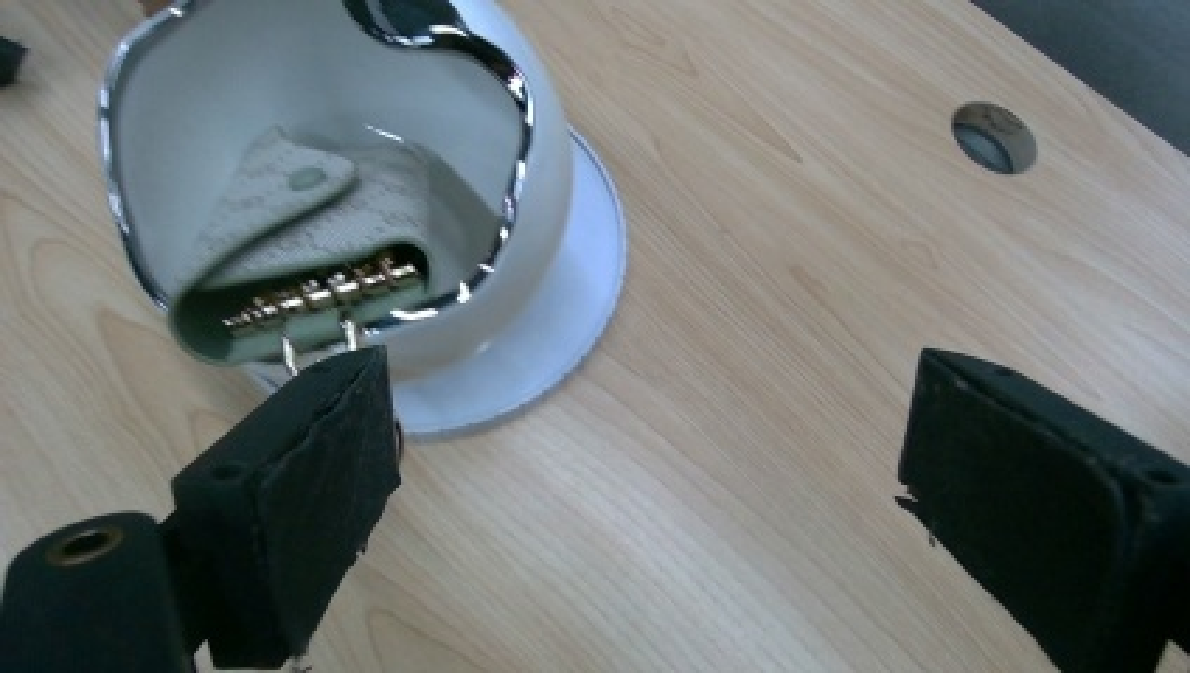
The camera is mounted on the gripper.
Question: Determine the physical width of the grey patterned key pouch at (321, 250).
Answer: My estimate is 2.3 inches.

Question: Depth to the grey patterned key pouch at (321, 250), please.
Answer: The depth is 5.9 inches.

